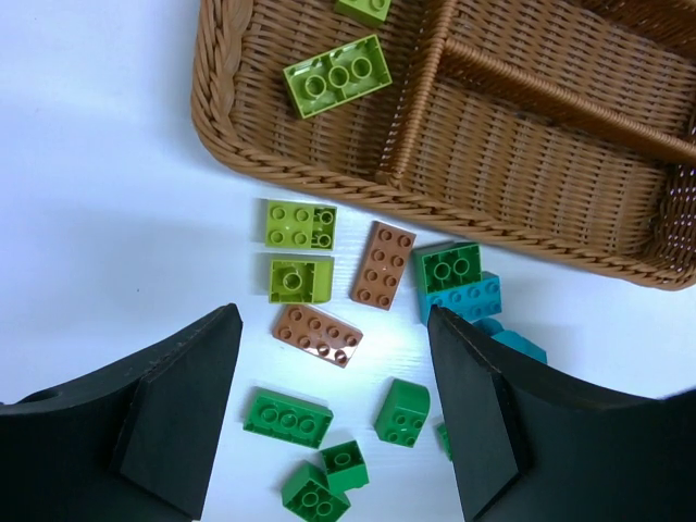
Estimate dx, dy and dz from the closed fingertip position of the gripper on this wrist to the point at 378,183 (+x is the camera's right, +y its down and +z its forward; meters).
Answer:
(0.024, -0.070, 0.131)

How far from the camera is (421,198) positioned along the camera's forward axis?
0.266 m

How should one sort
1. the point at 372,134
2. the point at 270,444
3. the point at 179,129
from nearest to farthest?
the point at 179,129, the point at 372,134, the point at 270,444

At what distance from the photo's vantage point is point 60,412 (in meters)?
0.058

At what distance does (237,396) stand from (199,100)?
0.215 meters

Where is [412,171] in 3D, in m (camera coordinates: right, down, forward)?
(0.045, -0.067, 0.316)

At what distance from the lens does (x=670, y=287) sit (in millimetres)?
330

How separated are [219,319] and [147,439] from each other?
0.049 m

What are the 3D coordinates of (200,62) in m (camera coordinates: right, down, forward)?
(-0.079, -0.104, 0.220)

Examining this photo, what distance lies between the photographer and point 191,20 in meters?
0.267

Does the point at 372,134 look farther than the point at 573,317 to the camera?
No

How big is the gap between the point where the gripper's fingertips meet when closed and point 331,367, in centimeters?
20.1

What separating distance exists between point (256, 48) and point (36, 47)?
0.421 feet

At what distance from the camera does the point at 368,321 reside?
0.338 metres

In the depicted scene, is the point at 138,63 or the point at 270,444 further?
the point at 270,444

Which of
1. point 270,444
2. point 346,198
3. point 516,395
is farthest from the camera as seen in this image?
point 270,444

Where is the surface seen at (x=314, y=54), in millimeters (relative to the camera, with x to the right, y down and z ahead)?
(-25, -138, 284)

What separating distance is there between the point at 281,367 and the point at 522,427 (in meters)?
0.276

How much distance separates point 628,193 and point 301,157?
28.2 cm

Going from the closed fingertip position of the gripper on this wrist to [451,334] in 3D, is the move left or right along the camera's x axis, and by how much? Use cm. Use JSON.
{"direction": "right", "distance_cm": 3.4}

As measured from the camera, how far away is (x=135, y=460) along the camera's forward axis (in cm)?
7.8

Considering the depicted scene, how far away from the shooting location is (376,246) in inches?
12.60

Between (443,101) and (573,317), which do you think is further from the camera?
(573,317)

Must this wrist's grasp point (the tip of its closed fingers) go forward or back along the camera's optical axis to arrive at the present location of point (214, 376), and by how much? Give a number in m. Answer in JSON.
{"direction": "back", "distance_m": 0.027}

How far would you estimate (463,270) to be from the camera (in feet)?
1.079

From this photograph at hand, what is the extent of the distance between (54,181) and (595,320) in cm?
44.5

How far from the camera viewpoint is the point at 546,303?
0.374m
